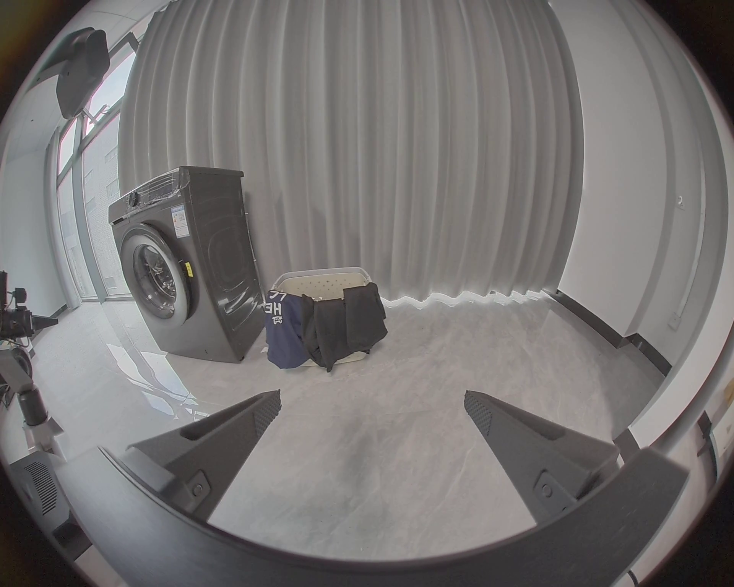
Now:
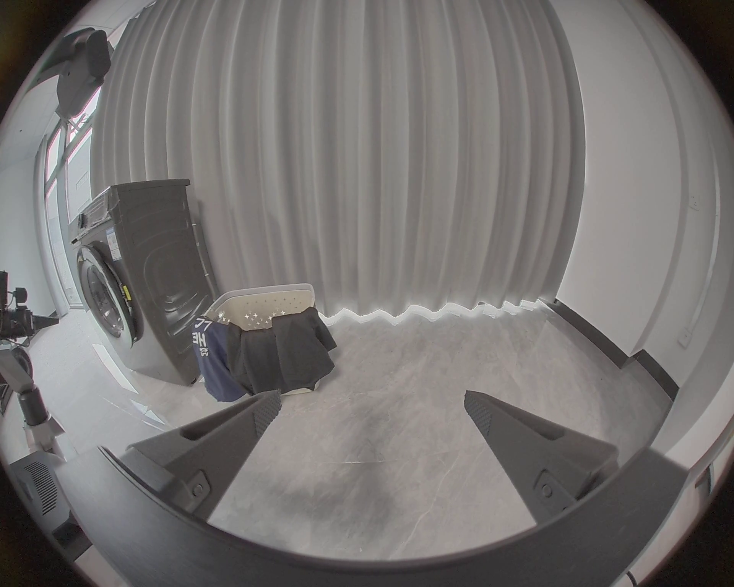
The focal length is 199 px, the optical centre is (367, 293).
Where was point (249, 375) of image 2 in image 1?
[319, 339]
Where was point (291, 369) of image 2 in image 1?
[356, 333]
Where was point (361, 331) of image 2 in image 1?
[393, 314]
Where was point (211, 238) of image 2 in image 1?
[257, 228]
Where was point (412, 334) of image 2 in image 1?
[437, 316]
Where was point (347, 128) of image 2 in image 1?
[387, 138]
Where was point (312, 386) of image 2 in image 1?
[368, 351]
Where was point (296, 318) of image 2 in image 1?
[364, 290]
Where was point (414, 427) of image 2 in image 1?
[451, 383]
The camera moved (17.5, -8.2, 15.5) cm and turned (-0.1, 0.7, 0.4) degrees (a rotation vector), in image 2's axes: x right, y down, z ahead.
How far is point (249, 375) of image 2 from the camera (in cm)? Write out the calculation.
Match in image 1: (319, 339)
Lens distortion: too large to triangulate
Depth by eye ≈ 50.8 cm
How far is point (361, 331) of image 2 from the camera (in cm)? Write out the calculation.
Match in image 1: (393, 314)
Lens distortion: small
Corrected for the turn = (393, 314) rotated by (0.1, -0.7, -0.4) degrees = (391, 313)
Shift in x = 391 − 361 = 30 px
Pixels from centre = 391 − 367 = 24 px
Depth = (focal length × move right − pixels from centre × move ahead) ÷ shift = (199 × 17.5 − 24 × 15.5) ÷ 30 = (3482.5 − 372) ÷ 30 = 3110.5 ÷ 30 = 103.7 cm
